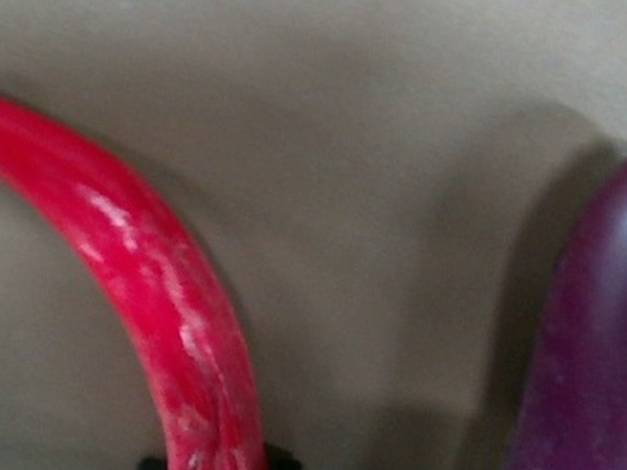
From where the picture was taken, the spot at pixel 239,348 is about thirteen centimetres away.
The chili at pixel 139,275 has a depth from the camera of twelve centimetres.
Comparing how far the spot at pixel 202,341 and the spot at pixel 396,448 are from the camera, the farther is the spot at pixel 396,448.
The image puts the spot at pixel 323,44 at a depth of twelve centimetres.
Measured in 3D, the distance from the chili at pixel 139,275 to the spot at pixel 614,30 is ten centimetres.
